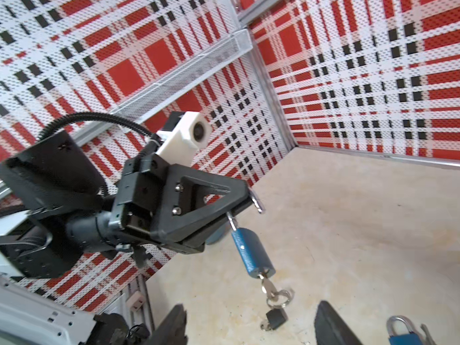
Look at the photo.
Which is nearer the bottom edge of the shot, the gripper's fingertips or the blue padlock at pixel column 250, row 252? the gripper's fingertips
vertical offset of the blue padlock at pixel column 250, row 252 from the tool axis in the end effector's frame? 2.6 centimetres down
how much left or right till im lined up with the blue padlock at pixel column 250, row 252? 0.4 centimetres to the right
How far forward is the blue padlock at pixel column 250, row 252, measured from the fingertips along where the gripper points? 6.8 centimetres
